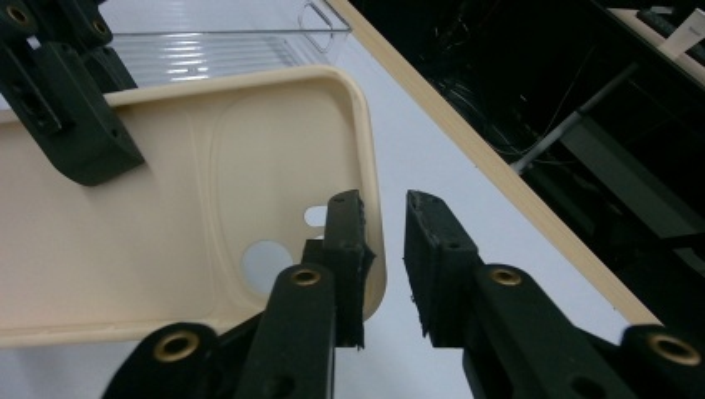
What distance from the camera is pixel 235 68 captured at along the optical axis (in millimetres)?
345

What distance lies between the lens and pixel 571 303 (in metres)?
0.344

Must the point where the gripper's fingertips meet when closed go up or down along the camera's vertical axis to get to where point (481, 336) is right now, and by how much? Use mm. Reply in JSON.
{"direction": "down", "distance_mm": 18}

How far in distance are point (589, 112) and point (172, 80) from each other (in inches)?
62.30

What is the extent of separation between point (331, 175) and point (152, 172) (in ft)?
0.176

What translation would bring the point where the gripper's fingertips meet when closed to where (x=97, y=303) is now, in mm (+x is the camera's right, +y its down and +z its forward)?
(-90, 25, 2)

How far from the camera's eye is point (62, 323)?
116 mm

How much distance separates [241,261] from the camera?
0.110 meters

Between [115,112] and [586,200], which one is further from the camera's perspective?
[586,200]

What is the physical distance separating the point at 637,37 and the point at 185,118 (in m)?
1.057

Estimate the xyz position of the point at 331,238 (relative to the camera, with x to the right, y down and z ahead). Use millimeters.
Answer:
(-4, 8, 77)

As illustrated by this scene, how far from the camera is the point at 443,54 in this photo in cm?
184.6

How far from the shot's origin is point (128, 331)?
0.112 m

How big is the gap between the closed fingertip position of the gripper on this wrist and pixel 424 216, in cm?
2.4

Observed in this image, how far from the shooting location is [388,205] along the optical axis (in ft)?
1.064

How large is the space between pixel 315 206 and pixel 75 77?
0.078 m

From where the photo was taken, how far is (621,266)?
0.754 metres

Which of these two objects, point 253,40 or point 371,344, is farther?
point 253,40

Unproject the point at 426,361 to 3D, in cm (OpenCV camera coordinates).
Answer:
(5.3, 11.3, 25.1)

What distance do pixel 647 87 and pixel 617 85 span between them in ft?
0.330

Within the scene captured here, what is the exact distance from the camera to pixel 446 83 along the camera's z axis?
1.906 meters

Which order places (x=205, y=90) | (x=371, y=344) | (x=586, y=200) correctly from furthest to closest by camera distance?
(x=586, y=200) > (x=371, y=344) > (x=205, y=90)

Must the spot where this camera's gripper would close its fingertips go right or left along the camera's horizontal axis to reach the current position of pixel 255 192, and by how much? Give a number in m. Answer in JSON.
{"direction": "left", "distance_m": 0.037}

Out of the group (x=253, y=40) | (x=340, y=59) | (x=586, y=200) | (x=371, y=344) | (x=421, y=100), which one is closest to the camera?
(x=371, y=344)

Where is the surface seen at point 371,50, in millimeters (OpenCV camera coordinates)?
(30, -213, 514)

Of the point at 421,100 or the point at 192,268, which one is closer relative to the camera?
the point at 192,268

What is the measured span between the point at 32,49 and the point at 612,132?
1.788 meters
